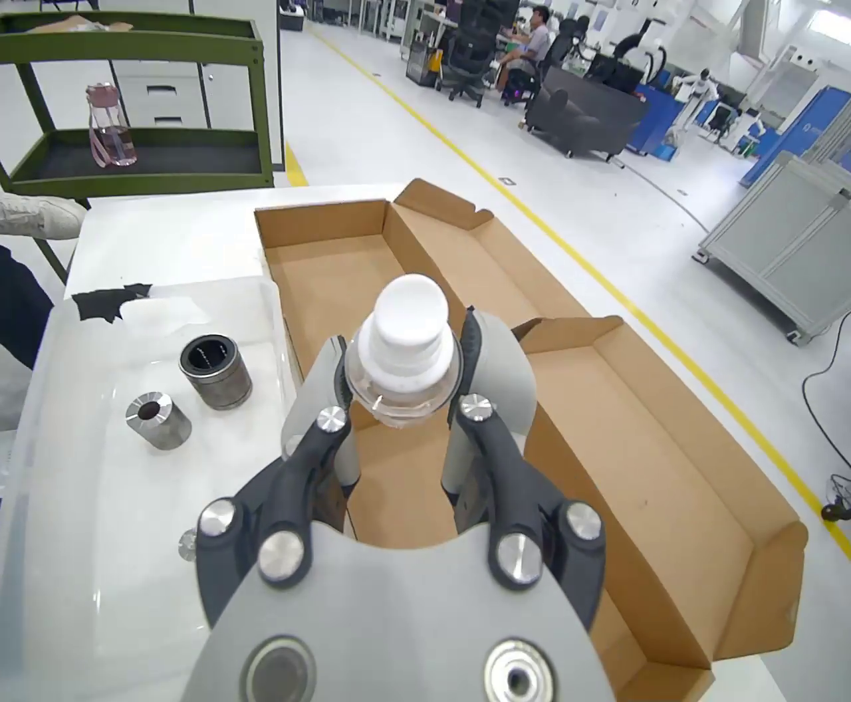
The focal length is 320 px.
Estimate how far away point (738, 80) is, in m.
3.794
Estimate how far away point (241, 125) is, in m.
1.572
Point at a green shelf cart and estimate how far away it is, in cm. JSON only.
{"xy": [195, 52], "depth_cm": 61.7}
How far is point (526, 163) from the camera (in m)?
2.500
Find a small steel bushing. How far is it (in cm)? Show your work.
Location: (159, 419)
Edge pixels: (136, 398), (182, 443)
Size in the image = sqrt((182 - 136)^2 + (443 - 398)^2) = 64 px
Physical size ≈ 5.9 cm
Depth = focal length * physical size / size in the image = 320 * 5.9 / 64 = 29.5 cm
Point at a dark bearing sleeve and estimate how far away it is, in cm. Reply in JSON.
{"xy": [216, 370], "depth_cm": 28.8}
